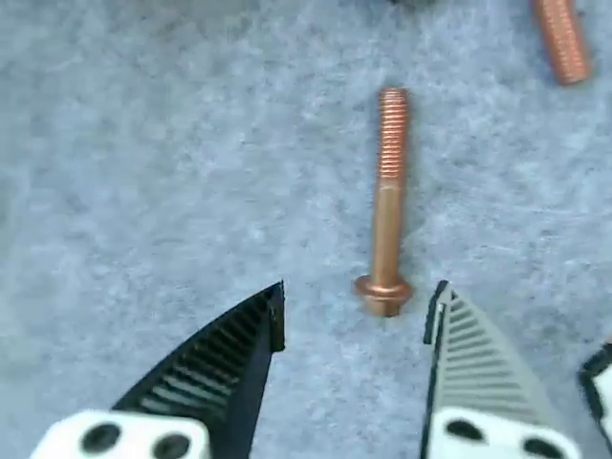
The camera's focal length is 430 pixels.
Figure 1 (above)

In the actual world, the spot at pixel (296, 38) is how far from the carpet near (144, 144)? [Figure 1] Approximately 2.4 inches.
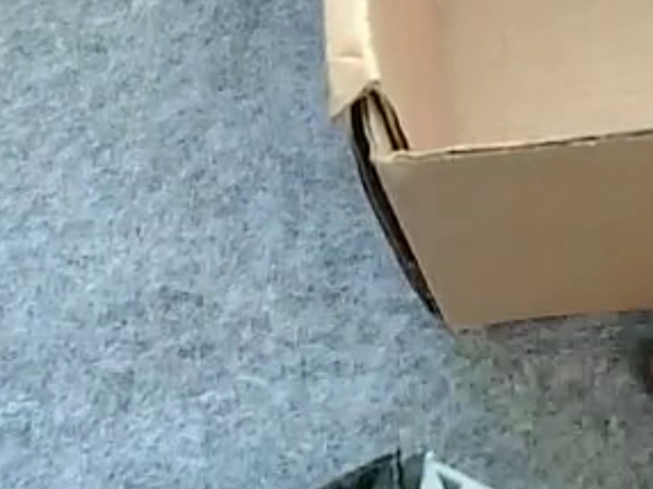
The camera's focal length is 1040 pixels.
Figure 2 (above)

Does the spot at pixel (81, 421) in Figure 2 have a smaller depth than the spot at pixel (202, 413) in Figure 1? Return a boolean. False
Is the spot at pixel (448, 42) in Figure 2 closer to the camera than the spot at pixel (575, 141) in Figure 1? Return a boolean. False
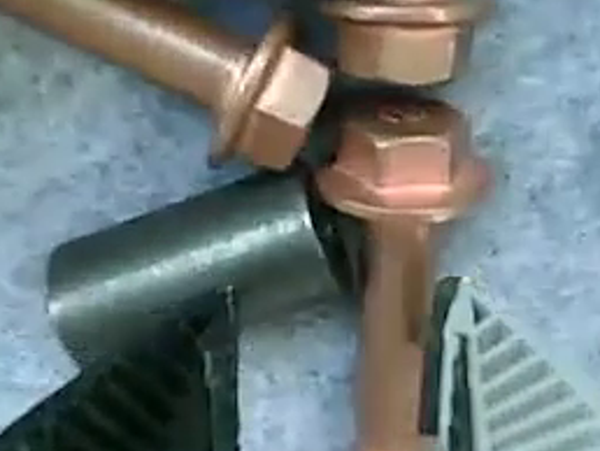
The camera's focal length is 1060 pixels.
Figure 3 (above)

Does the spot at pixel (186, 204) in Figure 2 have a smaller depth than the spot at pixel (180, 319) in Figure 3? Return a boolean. False
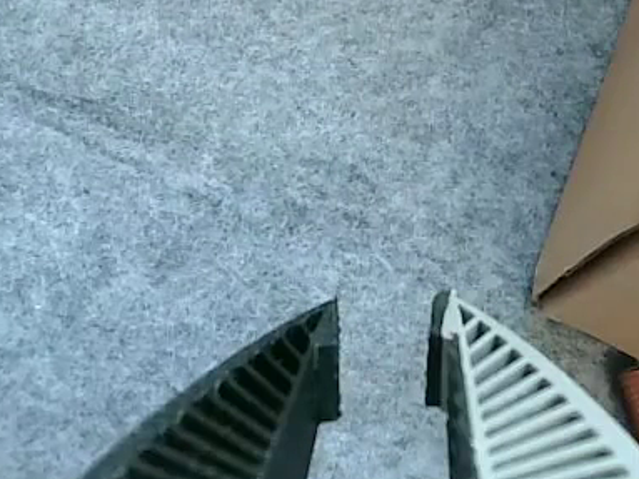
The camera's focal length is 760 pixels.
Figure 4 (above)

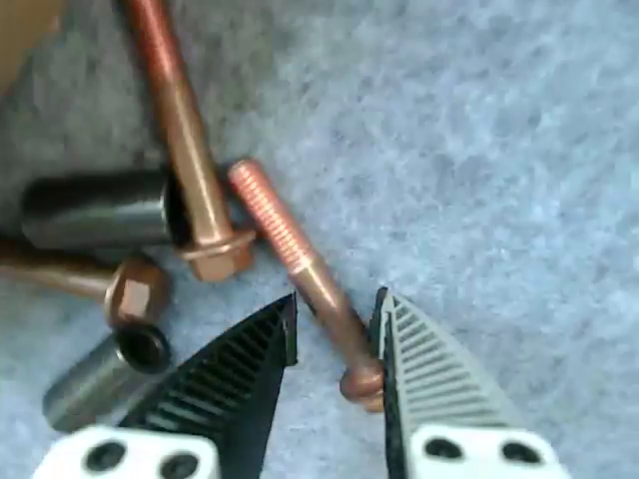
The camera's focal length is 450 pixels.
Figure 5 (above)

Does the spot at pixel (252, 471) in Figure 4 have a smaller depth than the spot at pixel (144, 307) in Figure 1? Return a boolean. True
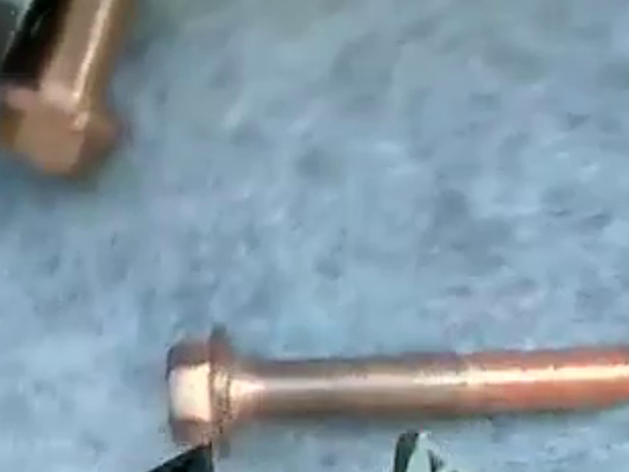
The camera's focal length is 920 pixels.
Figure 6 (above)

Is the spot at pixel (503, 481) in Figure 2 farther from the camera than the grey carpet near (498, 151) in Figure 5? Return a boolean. True
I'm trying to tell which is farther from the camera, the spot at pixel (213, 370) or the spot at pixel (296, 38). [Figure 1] The spot at pixel (296, 38).
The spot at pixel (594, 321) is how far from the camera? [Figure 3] Approximately 5.3 inches.
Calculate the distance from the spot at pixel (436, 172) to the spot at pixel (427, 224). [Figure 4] Approximately 0.5 inches.
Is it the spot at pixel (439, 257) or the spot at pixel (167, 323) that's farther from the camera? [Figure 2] The spot at pixel (167, 323).
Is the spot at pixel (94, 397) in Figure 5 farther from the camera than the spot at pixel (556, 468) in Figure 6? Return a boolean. False
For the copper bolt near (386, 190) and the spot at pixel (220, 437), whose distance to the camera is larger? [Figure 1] The copper bolt near (386, 190).
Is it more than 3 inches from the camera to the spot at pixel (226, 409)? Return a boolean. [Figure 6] True
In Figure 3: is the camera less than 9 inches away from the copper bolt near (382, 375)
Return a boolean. True
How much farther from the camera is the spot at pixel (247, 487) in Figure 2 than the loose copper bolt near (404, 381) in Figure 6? 0.8 inches.
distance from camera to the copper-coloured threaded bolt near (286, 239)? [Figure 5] Approximately 4.2 inches.
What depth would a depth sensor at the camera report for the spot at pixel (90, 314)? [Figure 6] Approximately 5.3 inches.
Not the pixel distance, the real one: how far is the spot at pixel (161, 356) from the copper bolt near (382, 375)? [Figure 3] Approximately 1.1 inches.
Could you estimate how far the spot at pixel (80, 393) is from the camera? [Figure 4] Approximately 6.0 inches.
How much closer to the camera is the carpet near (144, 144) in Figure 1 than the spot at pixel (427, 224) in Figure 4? 1.0 inches.
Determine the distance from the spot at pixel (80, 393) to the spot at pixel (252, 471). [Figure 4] Approximately 2.8 inches.
